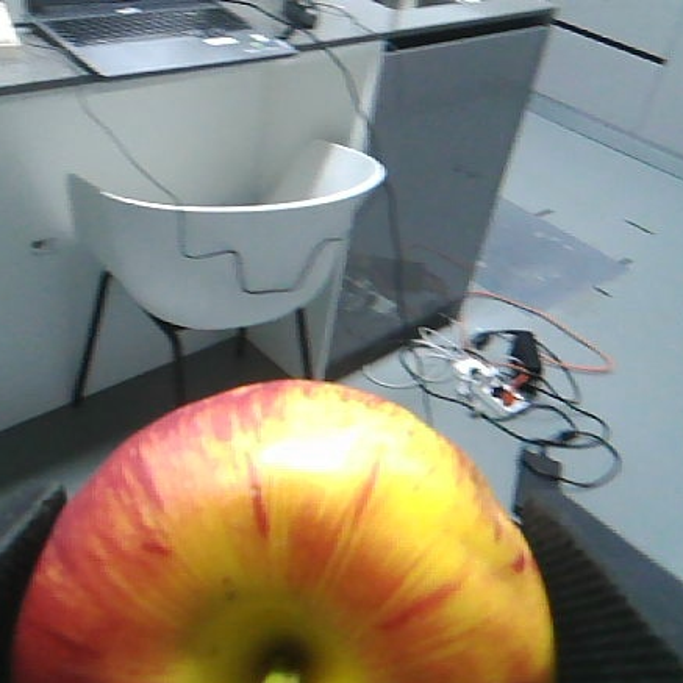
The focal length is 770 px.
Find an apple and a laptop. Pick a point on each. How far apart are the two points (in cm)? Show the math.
Apple: at (288, 571), depth ~ 9.3 cm
Laptop: at (118, 38), depth ~ 118.1 cm
Offset across the image ~ 56.8 cm
Depth offset = 118.1 - 9.3 = 108.8 cm
Distance = sqrt(offset across the image**2 + depth offset**2) = sqrt(56.8**2 + 108.8**2) = 122.7 cm
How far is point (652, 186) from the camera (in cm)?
345.4
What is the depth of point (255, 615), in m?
0.095
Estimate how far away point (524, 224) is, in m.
3.015
